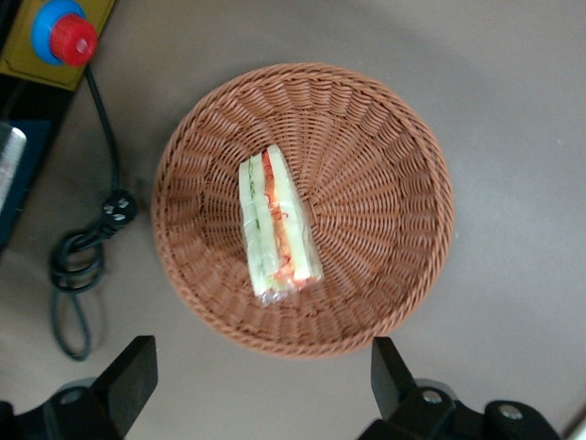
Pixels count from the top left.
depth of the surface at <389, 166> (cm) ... 38.1
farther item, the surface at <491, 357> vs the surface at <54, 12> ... surface at <491, 357>
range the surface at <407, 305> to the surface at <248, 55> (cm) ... 30.1
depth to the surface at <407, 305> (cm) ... 35.9
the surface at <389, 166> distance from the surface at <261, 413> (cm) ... 34.3
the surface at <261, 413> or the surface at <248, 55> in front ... surface at <248, 55>
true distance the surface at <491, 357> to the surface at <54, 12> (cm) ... 55.9
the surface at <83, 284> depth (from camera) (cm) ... 43.3
